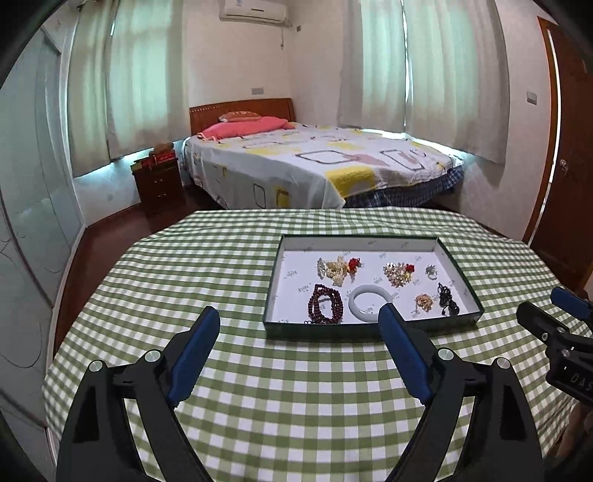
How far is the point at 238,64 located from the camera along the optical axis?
1972 mm

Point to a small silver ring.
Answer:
(431,273)

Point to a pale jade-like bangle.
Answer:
(365, 302)

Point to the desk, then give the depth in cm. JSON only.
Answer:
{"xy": [148, 282], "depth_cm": 38.1}

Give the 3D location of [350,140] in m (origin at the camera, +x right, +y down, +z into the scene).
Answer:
(0.329, -0.706, 1.352)

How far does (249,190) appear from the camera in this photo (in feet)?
3.456

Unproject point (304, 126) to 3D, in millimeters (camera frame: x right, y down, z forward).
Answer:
(58, -1441, 2416)

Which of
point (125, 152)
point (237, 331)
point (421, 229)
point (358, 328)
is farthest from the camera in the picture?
point (125, 152)

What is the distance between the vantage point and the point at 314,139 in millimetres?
1350

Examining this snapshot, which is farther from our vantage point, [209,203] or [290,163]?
[209,203]

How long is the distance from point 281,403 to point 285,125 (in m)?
2.435

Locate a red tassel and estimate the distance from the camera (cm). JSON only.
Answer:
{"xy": [353, 264], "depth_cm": 39.9}

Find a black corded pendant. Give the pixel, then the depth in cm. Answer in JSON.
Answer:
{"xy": [446, 300], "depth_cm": 31.3}

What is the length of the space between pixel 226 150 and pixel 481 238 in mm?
1316

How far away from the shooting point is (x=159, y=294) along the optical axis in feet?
1.164

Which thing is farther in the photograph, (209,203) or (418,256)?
(209,203)

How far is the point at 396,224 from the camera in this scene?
58.0cm

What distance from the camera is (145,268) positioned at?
0.417m

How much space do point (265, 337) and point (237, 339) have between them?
0.129 ft

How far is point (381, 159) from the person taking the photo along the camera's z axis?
0.957 meters

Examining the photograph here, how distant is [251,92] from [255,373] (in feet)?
9.599

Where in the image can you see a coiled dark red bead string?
(326, 304)

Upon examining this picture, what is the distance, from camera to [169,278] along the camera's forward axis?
392 mm
